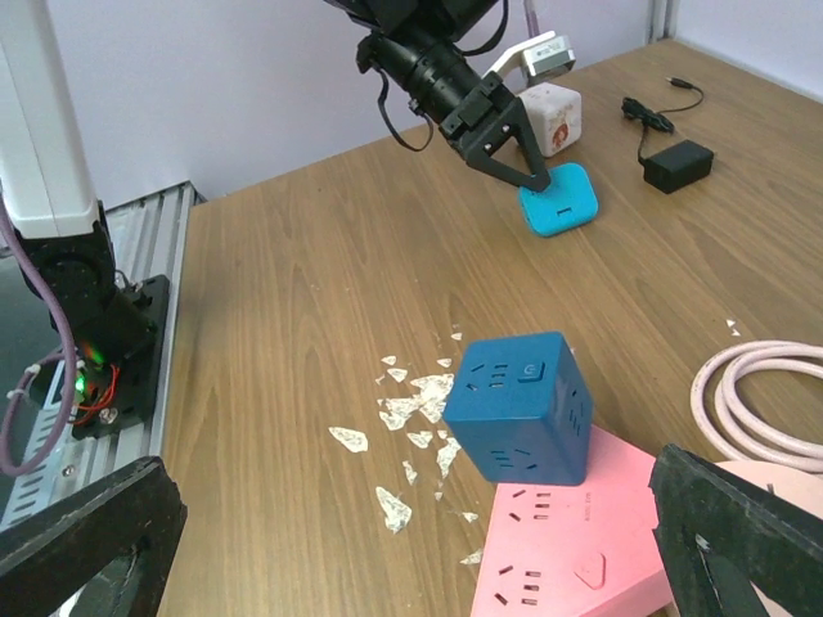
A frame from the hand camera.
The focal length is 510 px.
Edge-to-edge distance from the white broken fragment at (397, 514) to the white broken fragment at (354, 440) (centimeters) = 3
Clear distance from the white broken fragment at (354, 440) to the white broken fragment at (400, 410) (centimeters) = 2
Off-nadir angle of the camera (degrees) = 46
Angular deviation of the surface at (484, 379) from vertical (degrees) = 70
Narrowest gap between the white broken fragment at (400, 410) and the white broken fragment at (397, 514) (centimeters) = 4
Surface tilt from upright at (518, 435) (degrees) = 6
